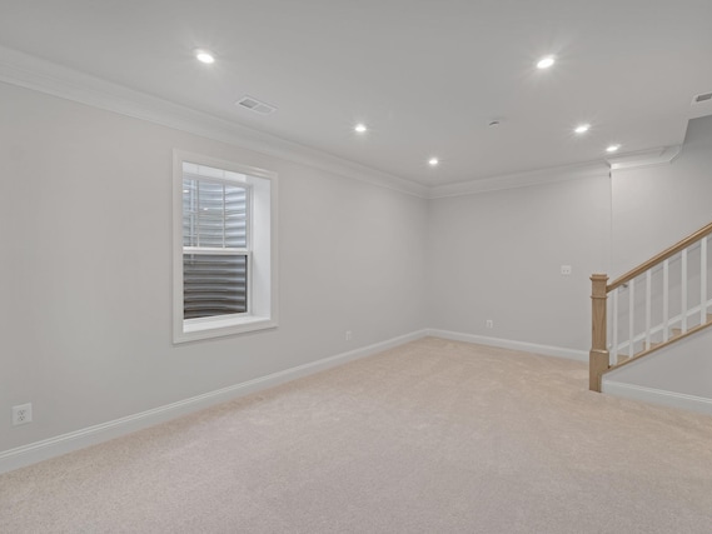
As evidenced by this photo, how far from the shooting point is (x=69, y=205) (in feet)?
7.89

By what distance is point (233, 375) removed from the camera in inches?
130

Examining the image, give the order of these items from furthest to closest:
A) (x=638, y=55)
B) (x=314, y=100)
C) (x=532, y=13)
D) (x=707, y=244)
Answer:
(x=707, y=244) > (x=314, y=100) > (x=638, y=55) > (x=532, y=13)

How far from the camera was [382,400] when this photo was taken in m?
3.18

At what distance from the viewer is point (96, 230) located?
8.25ft

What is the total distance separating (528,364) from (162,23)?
460 centimetres

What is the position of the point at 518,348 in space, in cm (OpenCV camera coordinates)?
(230, 115, 493)

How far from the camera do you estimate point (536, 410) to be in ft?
9.58

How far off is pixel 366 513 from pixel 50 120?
2.98 m

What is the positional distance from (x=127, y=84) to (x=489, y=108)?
8.69 feet

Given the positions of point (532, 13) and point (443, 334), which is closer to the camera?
point (532, 13)

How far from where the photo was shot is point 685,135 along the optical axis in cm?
345

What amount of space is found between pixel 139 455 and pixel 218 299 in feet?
5.05

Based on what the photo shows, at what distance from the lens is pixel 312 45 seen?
2019mm

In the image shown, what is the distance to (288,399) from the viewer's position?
3231 mm

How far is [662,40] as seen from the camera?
6.20 feet

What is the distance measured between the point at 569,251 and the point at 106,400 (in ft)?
16.6

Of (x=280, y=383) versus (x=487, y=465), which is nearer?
(x=487, y=465)

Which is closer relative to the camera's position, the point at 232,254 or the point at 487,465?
the point at 487,465

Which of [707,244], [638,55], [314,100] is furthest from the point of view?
[707,244]

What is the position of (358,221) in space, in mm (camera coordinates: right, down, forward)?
(38, -580, 4580)

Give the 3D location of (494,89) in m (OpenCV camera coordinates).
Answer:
(0.98, -1.25, 2.47)

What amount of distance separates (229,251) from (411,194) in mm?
3046
